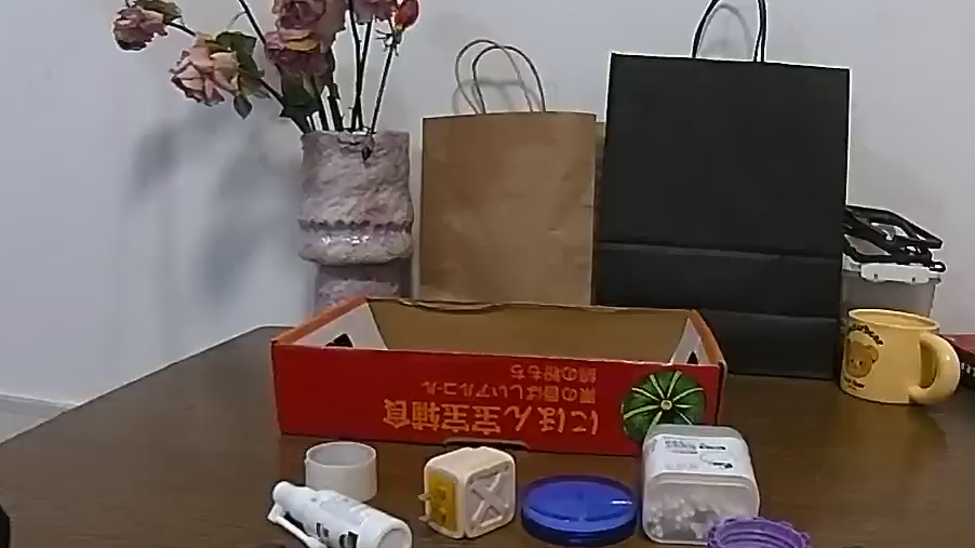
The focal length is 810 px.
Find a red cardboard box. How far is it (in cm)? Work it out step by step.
Location: (374, 369)
Opposite edges: (274, 366), (721, 385)
Size in the image = √((721 - 274)² + (385 - 366)²) = 447 px
Physical size ≈ 32.5 cm
Distance = focal length × physical size / size in the image = 810 × 32.5 / 447 = 58.9 cm
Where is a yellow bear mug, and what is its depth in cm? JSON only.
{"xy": [896, 349], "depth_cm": 72.0}
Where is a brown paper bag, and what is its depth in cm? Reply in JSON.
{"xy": [506, 184], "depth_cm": 87.5}
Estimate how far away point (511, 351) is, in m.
0.790
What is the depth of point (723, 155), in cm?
79.2
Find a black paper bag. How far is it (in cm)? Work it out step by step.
Location: (722, 178)
Opposite edges: (602, 170), (844, 180)
Size in the image = √((844 - 602)² + (180 - 170)²) = 242 px
Physical size ≈ 25.0 cm
Distance = focal length × physical size / size in the image = 810 × 25.0 / 242 = 83.7 cm
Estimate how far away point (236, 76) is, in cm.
79.0
